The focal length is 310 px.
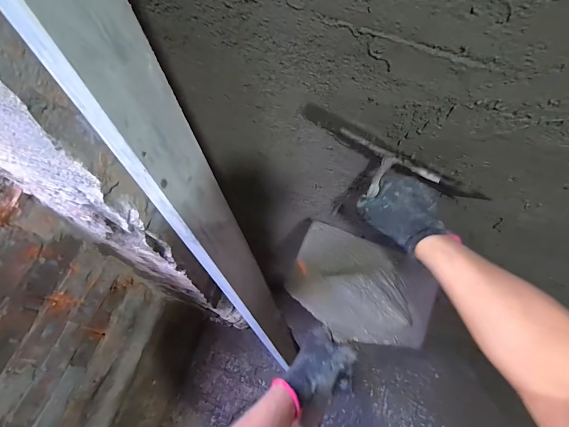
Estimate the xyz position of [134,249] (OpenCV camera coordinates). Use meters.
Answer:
(-0.361, 0.085, 0.743)

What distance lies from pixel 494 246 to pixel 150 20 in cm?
72.2

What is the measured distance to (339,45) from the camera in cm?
37.6

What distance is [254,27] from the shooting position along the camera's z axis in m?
0.39

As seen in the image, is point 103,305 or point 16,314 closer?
point 16,314

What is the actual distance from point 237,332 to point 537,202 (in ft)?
3.77

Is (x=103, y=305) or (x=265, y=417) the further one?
(x=103, y=305)

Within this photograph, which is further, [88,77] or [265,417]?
[265,417]

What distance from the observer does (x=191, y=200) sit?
0.35 metres

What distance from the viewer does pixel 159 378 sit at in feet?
3.89

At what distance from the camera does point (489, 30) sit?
1.036ft

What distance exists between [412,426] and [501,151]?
117.0 cm

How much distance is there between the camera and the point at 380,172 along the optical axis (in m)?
0.46

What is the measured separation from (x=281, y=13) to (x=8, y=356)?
84.3 centimetres

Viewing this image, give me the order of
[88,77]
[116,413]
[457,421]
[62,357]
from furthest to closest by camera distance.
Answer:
[457,421], [116,413], [62,357], [88,77]

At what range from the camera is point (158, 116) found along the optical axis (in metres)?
0.28

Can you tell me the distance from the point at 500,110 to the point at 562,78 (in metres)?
0.06

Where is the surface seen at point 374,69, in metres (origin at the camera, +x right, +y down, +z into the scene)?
(0.113, -0.181, 0.389)

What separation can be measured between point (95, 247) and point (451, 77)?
2.891 feet

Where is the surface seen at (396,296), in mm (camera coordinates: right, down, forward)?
(194, 144, 536)

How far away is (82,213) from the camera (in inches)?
25.16

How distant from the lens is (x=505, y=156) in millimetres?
438

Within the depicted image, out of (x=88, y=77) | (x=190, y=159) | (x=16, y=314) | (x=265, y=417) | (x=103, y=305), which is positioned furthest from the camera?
(x=103, y=305)
